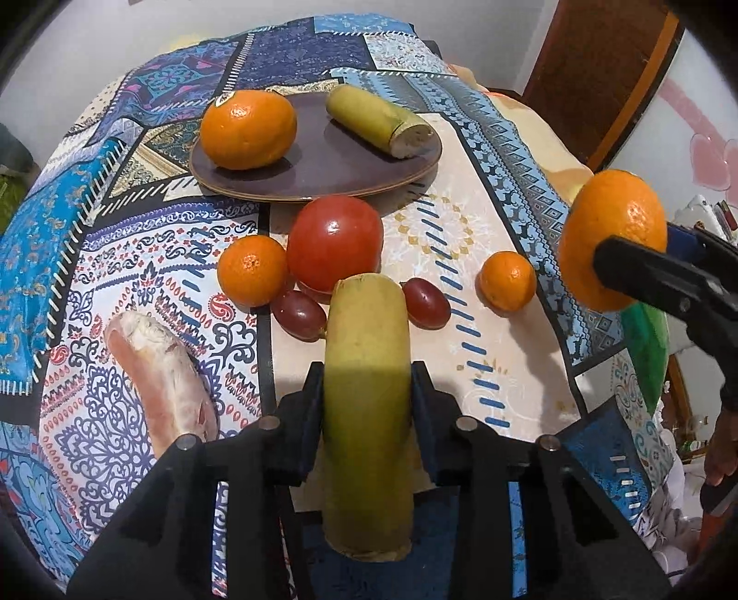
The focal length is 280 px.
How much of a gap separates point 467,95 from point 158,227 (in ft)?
1.159

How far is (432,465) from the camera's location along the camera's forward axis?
6.8 cm

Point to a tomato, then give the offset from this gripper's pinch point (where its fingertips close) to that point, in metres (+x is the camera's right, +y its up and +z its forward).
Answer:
(335,242), offset (-0.015, 0.058, -0.011)

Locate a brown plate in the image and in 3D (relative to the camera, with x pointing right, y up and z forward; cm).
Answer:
[340,166], at (-2.1, 9.3, 18.5)

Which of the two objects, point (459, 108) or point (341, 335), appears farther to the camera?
point (459, 108)

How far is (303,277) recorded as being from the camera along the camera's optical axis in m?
0.127

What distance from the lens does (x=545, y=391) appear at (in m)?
0.131

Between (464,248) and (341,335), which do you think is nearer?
(341,335)

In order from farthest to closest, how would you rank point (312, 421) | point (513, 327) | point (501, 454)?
1. point (513, 327)
2. point (312, 421)
3. point (501, 454)

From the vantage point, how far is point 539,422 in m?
0.121

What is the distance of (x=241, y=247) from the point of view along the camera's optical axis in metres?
0.123

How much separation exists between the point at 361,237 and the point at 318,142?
0.422ft

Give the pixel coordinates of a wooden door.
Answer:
[600, 69]

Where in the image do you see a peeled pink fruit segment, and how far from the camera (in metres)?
(162, 382), 0.097 metres

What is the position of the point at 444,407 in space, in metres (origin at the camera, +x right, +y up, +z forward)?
(0.024, -0.036, 0.085)

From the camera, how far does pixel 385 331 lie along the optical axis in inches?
4.21

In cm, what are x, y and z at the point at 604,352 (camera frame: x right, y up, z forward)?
(16.6, -3.9, 14.7)

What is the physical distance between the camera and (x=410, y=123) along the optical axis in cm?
16.4

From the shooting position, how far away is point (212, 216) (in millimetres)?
160

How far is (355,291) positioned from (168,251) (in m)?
0.126

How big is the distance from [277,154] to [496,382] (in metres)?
0.186
